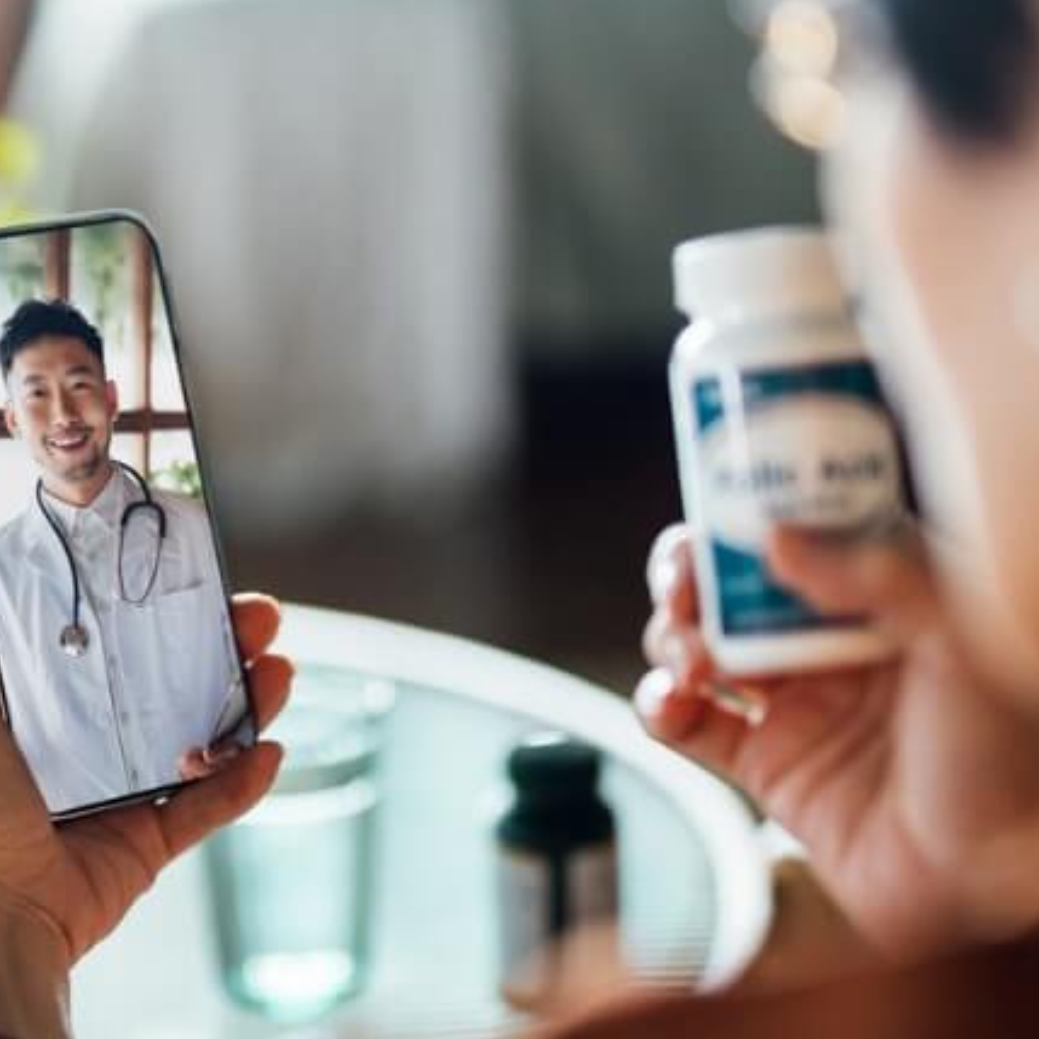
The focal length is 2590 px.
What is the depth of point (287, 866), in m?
1.09
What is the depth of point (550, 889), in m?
1.06
